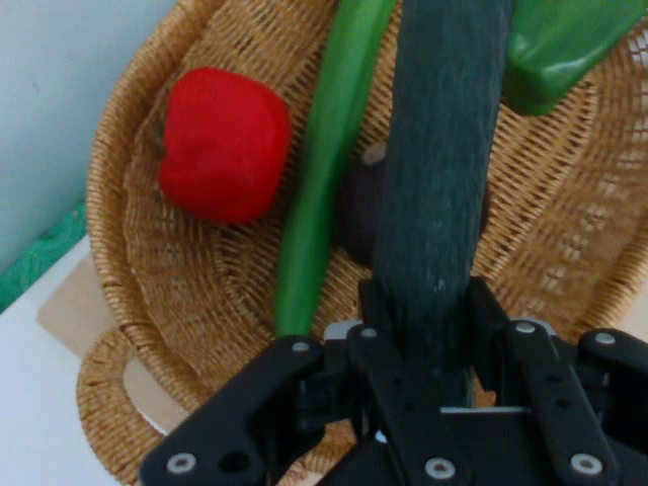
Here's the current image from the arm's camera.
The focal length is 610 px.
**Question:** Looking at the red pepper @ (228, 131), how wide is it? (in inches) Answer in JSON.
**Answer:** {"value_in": 2.6}

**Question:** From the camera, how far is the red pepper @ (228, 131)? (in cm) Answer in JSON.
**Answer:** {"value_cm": 32.0}

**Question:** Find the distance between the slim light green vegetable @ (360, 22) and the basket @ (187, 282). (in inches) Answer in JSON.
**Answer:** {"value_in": 7.1}

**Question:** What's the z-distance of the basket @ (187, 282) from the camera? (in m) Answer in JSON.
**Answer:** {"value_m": 0.351}

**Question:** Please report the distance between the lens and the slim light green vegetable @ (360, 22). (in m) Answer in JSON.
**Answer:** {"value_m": 0.357}

